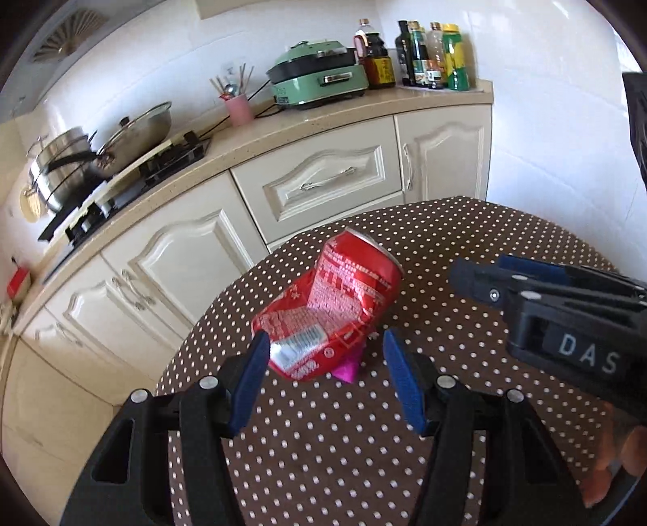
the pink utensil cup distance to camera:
0.702 metres.
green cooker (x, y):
<319, 81>
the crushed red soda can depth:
0.152 metres.
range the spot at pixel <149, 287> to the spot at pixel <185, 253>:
0.164 metres.
